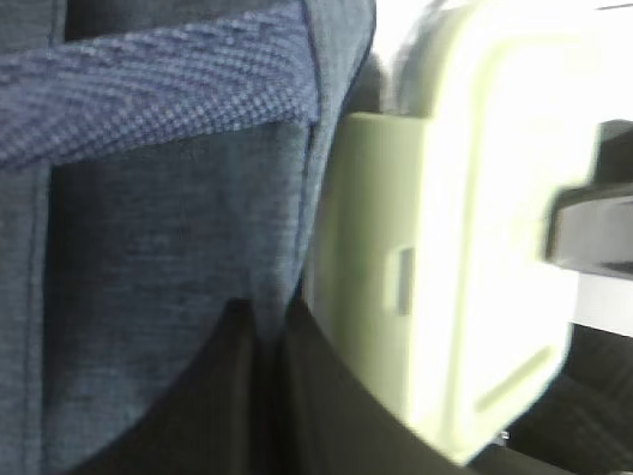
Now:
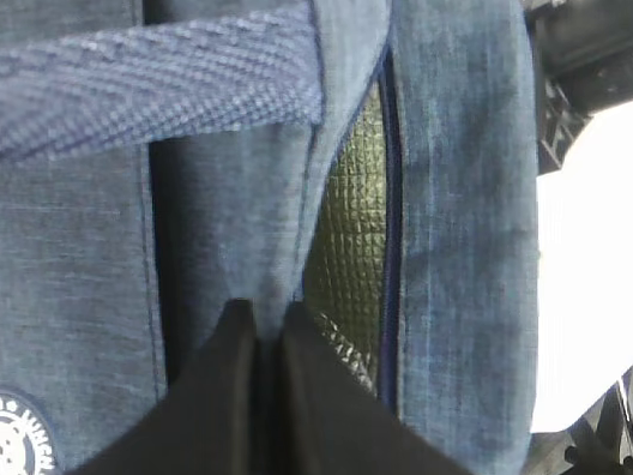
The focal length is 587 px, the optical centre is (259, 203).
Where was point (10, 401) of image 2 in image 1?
out of view
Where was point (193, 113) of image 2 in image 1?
moved
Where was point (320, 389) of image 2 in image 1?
on the gripper
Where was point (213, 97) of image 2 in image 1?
moved
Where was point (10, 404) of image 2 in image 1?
out of view
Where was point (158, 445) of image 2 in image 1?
on the gripper
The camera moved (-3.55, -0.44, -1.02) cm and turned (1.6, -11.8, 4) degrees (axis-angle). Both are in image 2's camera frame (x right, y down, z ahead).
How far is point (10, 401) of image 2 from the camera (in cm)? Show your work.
Same point in image 1: out of view, so can't triangulate
Depth by eye: about 14.0 cm
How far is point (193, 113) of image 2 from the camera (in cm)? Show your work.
Same point in image 1: it moved, so can't triangulate
Depth by eye: about 11.2 cm
